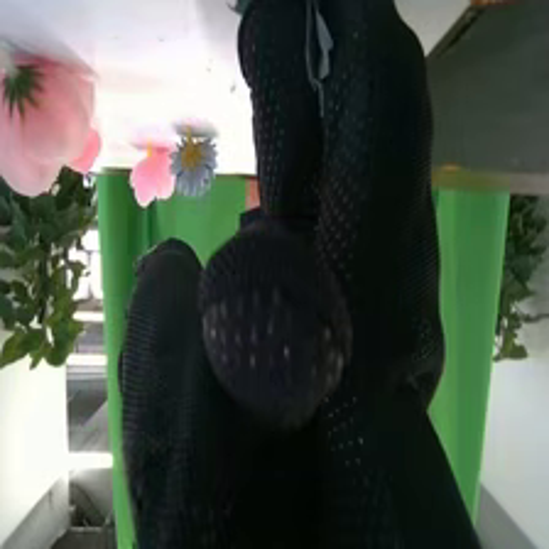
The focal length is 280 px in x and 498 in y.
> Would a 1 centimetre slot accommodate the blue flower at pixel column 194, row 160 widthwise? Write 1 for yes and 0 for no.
0
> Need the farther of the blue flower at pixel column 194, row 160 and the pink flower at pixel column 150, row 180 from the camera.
The pink flower
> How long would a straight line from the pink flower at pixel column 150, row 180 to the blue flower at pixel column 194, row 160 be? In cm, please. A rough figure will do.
About 7 centimetres
